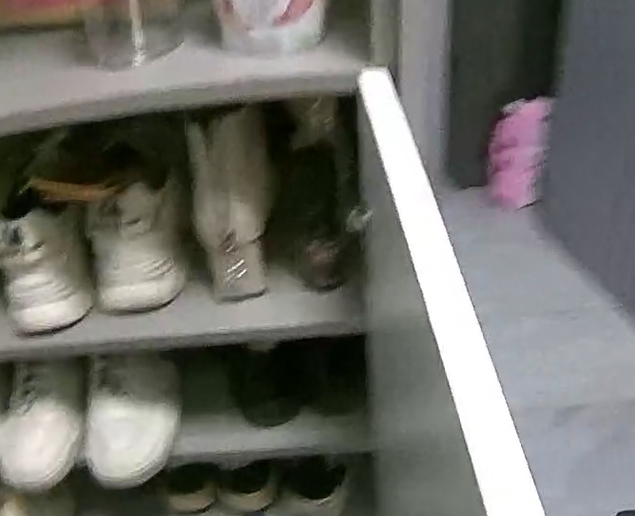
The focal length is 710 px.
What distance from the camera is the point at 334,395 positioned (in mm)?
728

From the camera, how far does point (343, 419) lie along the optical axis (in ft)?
2.349

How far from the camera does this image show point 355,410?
28.39 inches

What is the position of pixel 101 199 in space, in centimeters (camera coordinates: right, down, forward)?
(-17.9, -5.3, 57.0)

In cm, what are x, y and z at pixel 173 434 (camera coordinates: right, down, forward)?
(-14.8, 17.2, 69.2)

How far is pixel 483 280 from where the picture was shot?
159.8cm

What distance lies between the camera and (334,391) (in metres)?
0.729

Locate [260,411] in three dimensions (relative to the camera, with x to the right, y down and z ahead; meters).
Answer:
(-0.059, 0.153, 0.707)

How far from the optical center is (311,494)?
0.816 metres

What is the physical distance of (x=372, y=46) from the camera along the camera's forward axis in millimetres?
484

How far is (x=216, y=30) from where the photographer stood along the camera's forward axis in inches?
21.54

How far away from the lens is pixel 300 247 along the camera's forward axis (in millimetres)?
617

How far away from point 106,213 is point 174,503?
418mm
